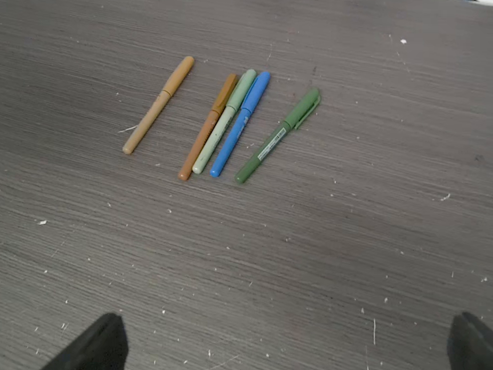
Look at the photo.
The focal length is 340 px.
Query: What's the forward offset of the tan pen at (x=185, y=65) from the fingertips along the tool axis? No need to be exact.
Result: 0.35 meters
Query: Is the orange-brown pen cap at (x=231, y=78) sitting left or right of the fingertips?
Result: left
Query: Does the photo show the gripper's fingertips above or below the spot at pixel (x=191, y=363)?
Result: above
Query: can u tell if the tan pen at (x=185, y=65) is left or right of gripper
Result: left
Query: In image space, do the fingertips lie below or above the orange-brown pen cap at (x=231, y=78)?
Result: below
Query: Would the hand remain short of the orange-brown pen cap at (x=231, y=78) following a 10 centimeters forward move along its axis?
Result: yes
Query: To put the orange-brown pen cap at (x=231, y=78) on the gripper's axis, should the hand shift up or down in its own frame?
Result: down
